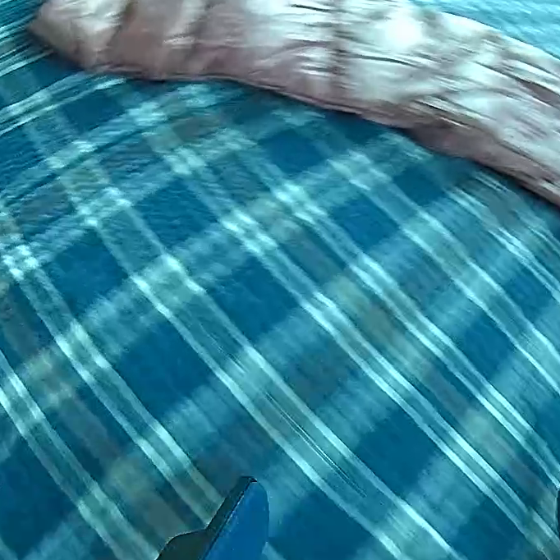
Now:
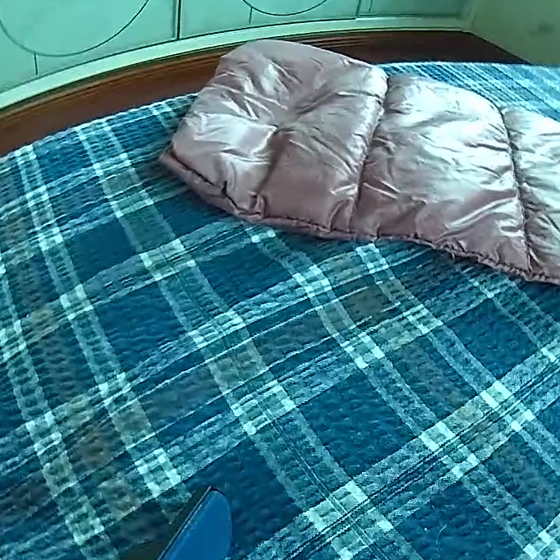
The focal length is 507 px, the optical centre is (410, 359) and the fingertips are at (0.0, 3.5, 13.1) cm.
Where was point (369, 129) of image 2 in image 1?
out of view
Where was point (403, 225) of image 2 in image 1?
[221, 66]
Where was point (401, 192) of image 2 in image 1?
[221, 41]
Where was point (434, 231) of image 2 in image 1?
[246, 70]
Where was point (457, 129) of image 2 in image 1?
out of view
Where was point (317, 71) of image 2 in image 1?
out of view
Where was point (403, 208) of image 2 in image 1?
[221, 53]
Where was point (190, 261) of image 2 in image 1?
[50, 106]
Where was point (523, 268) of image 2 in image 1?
[319, 97]
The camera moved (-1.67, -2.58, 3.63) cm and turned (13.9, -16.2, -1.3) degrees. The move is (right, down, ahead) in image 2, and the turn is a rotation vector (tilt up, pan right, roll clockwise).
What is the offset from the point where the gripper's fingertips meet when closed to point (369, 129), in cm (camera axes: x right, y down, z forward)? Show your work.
Same point in image 1: out of view, so can't triangulate
Depth: about 17.7 cm
Right of the camera: about -1.6 cm
Down from the camera: about -8.7 cm
Offset = (right, down, depth) - fingertips = (-1.6, -8.7, 17.7) - (0.0, 3.5, 13.1) = (-1.6, -12.2, 4.6) cm
Would the fingertips close on that exact spot? no
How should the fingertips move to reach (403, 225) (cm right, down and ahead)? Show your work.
Same point in image 1: (221, 66)
Lens distortion: too large to triangulate
Depth: about 16.5 cm
Right of the camera = (x - centre x) * depth / focal length = (403 - 410) * 16.5 / 507 = -0.2 cm
Down from the camera = (y - centre y) * depth / focal length = (225 - 359) * 16.5 / 507 = -4.4 cm
Offset = (right, down, depth) - fingertips = (-0.2, -4.4, 16.5) - (0.0, 3.5, 13.1) = (-0.2, -7.9, 3.4) cm
Would the fingertips close on that exact spot? no
